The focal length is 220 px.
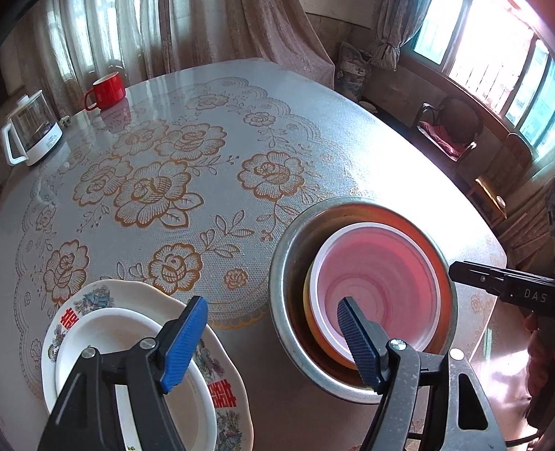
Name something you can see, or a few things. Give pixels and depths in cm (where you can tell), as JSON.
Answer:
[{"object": "pink bowl", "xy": [374, 276], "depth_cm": 18.3}, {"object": "red mug", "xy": [107, 90]}, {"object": "yellow bowl", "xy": [322, 340], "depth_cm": 12.6}, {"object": "chair", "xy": [450, 131]}, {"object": "orange-red bowl", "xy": [445, 287], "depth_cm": 15.8}, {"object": "glass kettle", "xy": [32, 129]}]

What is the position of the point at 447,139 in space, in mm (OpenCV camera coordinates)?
(1517, -799, 1430)

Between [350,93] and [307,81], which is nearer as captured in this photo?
[307,81]

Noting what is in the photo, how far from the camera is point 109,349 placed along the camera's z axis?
0.124 metres

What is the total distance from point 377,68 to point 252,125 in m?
2.435

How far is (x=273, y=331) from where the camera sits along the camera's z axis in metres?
0.174

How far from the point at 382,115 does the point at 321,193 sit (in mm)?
2493

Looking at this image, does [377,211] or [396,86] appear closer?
[377,211]

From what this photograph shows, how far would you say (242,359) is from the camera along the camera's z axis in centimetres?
15.7

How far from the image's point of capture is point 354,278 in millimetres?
184

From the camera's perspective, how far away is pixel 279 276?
5.80 inches

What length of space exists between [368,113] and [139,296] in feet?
1.791

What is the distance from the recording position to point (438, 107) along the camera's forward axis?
1.449m

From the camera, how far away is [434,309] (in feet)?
0.458

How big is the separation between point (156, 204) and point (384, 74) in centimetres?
260.3

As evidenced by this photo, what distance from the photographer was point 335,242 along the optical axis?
163 millimetres

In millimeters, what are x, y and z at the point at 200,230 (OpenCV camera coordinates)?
(-81, 5, 223)
